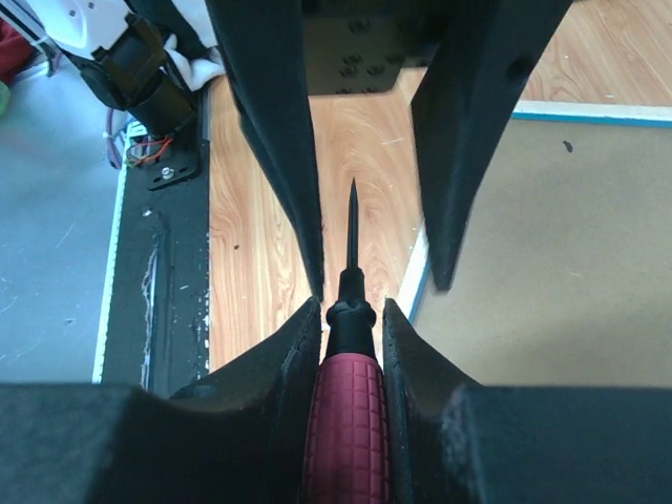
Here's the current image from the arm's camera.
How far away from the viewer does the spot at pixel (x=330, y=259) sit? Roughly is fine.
16 in.

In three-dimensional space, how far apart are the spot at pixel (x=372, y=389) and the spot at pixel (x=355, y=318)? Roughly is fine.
1 in.

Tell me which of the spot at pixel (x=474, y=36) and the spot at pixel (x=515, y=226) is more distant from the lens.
The spot at pixel (x=515, y=226).

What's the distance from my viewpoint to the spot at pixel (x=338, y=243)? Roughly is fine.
17 in.

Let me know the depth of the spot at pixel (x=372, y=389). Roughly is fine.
5 in.

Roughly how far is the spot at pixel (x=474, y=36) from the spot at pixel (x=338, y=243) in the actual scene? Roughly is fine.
12 in.

